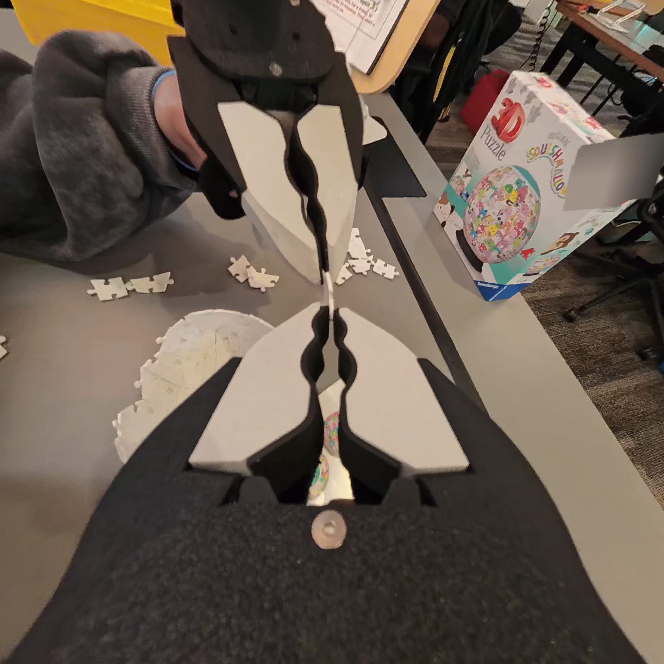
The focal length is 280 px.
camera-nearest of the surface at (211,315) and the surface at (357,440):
The surface at (357,440)
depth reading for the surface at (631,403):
122.6 cm
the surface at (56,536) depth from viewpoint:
21.1 cm
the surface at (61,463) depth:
23.2 cm
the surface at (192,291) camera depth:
33.0 cm
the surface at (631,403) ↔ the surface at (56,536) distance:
182.5 cm
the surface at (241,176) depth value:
13.2 cm
